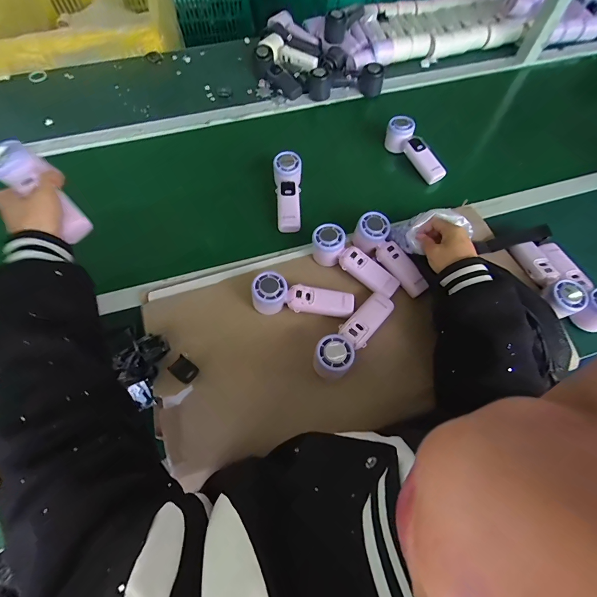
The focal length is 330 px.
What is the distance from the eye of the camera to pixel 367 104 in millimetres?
836

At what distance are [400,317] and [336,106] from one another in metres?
0.616

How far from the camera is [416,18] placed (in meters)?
0.888

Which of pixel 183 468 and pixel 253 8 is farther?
pixel 253 8

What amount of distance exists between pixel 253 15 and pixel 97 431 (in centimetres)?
173.8

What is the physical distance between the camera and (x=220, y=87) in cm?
82.1

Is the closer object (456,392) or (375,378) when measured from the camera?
(456,392)

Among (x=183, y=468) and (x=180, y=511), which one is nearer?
(x=180, y=511)

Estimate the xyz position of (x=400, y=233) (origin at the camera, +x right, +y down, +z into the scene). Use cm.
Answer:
(17.6, -11.2, 56.1)

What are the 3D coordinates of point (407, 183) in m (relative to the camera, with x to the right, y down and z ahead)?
(0.260, -0.275, 0.777)

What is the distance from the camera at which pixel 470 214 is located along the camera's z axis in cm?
63.9

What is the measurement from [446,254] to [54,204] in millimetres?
515

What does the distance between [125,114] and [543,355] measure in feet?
3.221

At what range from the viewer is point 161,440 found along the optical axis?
0.461 metres

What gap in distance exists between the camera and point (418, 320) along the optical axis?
0.558 metres

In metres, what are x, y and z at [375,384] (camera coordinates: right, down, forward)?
(0.124, 0.138, 0.520)

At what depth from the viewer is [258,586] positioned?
0.543ft

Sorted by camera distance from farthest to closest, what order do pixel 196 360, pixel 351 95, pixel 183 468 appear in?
1. pixel 351 95
2. pixel 196 360
3. pixel 183 468

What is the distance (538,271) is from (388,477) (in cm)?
51.2

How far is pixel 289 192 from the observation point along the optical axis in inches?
25.02

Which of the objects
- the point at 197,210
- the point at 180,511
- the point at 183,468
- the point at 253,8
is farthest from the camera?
the point at 253,8

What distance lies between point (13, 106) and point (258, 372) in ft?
2.992

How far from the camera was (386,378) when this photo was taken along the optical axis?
522mm
